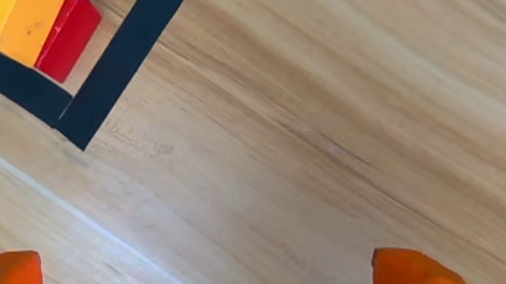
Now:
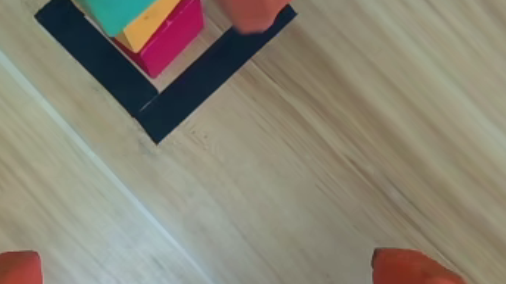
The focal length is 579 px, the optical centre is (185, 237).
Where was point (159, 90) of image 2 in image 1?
[73, 93]
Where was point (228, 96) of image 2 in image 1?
[143, 84]
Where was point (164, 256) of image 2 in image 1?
[117, 261]
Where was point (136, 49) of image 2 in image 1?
[31, 62]
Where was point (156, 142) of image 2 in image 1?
[82, 147]
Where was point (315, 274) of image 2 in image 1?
[269, 245]
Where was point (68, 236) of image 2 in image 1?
hidden
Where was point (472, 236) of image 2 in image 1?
[417, 173]
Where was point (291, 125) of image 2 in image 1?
[214, 100]
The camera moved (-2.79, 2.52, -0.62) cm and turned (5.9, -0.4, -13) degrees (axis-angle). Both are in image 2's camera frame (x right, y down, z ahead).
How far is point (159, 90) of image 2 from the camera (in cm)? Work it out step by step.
In image 1: (73, 93)
Lens distortion: small
With the camera's turn undone = (73, 93) rotated by (-5.9, 0.4, 13) degrees = (107, 134)
Parallax in x = 107 - 159 = -52 px
Pixels from centre = 107 - 185 = -78 px
Depth = (focal length * move right - pixels from centre * move ahead) / parallax = (579 * (-2.79) - (-78) * (-0.62)) / (-52) = (-1615.41 - 48.36) / (-52) = -1663.77 / (-52) = 32.0 cm
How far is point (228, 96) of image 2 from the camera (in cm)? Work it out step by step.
In image 1: (143, 84)
Lens distortion: small
With the camera's turn undone = (143, 84) rotated by (-5.9, 0.4, 13) degrees = (176, 141)
Parallax in x = 176 - 228 = -52 px
Pixels from centre = 176 - 185 = -9 px
Depth = (focal length * move right - pixels from centre * move ahead) / parallax = (579 * (-2.79) - (-9) * (-0.62)) / (-52) = (-1615.41 - 5.58) / (-52) = -1620.99 / (-52) = 31.2 cm
